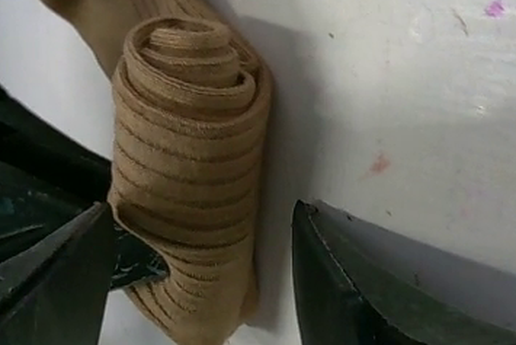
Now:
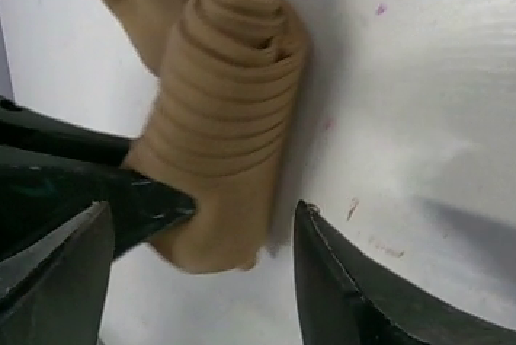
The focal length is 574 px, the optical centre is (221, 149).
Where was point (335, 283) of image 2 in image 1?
on the gripper
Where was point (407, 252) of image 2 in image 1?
out of view
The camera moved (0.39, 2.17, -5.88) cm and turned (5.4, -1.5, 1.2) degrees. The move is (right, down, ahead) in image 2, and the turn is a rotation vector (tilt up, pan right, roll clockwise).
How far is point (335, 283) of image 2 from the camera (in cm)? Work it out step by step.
Same point in image 1: it moves with the camera, so can't triangulate
Estimated depth ~ 9.4 cm
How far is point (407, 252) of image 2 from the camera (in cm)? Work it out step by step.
Same point in image 1: out of view, so can't triangulate
Estimated depth ~ 15.9 cm
